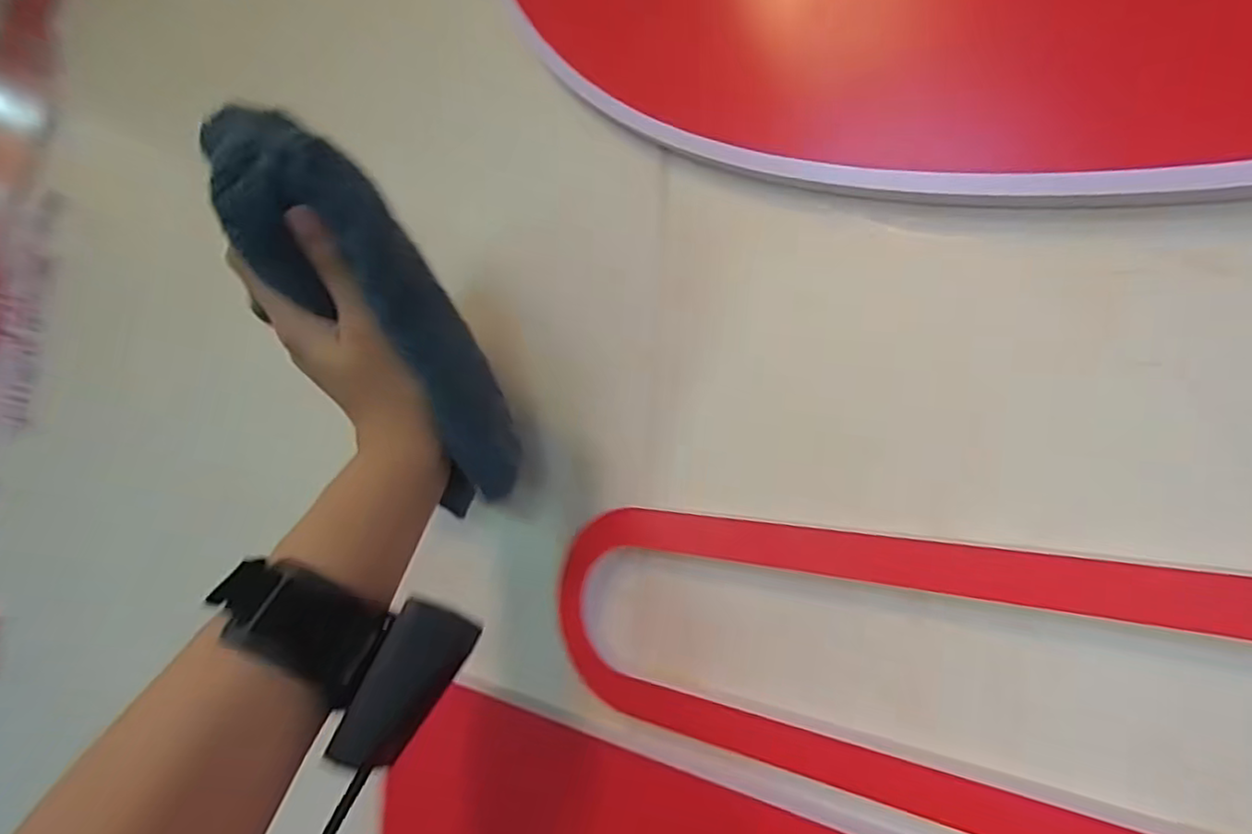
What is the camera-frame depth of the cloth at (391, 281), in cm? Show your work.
Opposite edges: (211, 114), (516, 483)
Physical size across the line of sight ≈ 21.2 cm
Size in the image = √((516 − 211)² + (483 − 114)²) = 479 px
Focal length ≈ 650 px
Depth = focal length × physical size / size in the image = 650 × 21.2 / 479 = 28.8 cm
